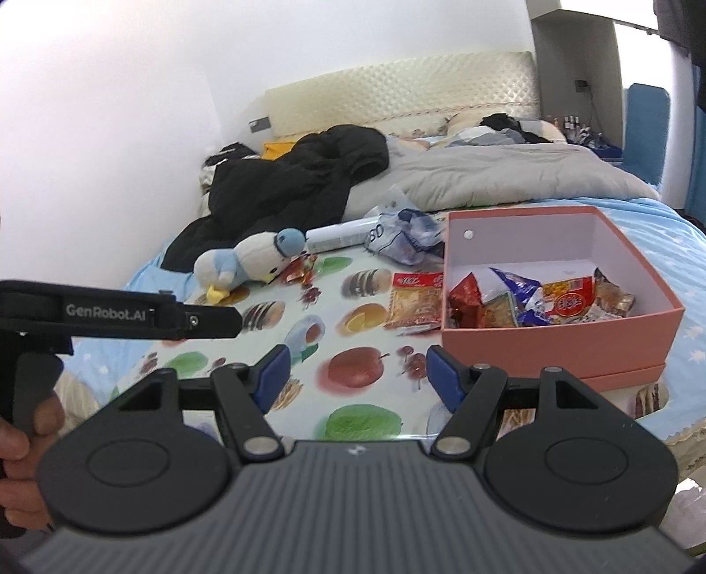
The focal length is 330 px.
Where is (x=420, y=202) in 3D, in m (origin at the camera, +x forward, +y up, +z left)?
(0.890, 0.199, -0.173)

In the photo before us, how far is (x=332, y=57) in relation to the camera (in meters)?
1.84

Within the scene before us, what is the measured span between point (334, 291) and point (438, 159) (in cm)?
64.5

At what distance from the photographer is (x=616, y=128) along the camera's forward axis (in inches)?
53.56

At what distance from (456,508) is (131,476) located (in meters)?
0.06

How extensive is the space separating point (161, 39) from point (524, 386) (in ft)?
7.93

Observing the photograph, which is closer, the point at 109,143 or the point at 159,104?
the point at 109,143

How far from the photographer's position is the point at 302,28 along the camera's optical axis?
5.726 feet

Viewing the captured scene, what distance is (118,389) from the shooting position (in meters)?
0.47

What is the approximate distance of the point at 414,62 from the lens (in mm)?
1729

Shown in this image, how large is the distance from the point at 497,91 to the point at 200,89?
204.6 centimetres

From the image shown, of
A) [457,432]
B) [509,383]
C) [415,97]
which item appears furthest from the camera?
[415,97]

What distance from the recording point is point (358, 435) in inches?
14.08

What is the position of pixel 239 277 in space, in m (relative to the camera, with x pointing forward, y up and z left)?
(0.694, -0.009, 0.264)

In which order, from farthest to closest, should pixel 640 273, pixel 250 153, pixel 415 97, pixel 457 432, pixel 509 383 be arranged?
1. pixel 250 153
2. pixel 415 97
3. pixel 640 273
4. pixel 509 383
5. pixel 457 432

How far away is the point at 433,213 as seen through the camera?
902 millimetres

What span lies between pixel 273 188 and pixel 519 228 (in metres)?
0.66

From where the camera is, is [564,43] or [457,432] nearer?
[457,432]

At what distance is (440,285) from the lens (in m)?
0.60

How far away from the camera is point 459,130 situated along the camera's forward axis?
5.416 ft

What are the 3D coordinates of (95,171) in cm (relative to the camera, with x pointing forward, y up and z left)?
(110.8, 47.8, 123.3)

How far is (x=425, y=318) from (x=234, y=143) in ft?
7.39

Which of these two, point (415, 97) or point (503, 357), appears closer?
point (503, 357)
